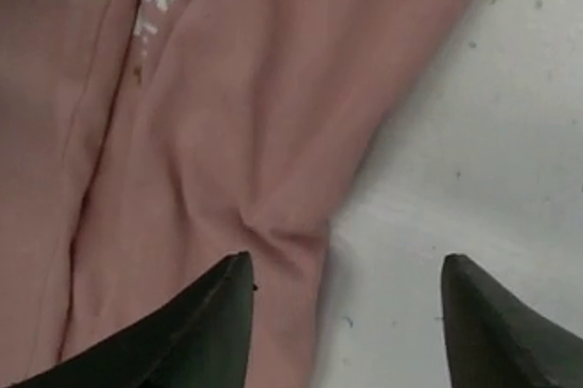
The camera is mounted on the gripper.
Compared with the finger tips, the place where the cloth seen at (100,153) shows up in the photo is higher.
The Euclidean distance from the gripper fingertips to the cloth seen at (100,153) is 202 millimeters.
